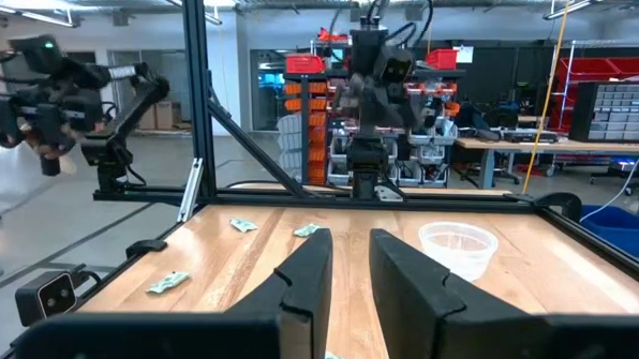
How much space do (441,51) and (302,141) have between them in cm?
117.6

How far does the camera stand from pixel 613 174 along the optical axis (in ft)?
12.610

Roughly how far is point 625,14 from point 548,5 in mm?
1013

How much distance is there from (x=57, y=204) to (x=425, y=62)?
3.731 m

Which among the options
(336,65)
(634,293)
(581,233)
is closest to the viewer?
(634,293)

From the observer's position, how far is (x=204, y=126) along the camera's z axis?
0.752m

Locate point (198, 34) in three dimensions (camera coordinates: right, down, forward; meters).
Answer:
(-0.250, -0.299, 0.711)

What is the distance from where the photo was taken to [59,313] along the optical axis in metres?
0.383

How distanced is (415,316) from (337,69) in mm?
2704

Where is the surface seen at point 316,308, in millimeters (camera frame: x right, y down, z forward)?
(-1, 24, 64)

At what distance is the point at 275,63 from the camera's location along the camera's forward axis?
5.289 meters

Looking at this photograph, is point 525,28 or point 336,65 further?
point 525,28

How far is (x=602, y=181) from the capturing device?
3.631m

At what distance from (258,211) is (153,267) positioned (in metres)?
0.274

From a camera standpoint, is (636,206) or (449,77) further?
(636,206)

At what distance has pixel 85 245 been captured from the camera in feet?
8.382

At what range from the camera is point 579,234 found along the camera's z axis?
61.2 cm

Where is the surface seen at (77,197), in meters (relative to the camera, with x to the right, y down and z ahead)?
(-2.609, 0.196, 3.664)

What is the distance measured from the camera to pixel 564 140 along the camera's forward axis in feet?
7.679

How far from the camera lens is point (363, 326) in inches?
15.22

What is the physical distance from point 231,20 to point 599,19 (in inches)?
207.25

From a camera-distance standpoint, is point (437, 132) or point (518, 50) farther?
point (518, 50)

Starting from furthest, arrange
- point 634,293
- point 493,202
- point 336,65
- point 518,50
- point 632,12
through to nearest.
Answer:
point 632,12 → point 518,50 → point 336,65 → point 493,202 → point 634,293
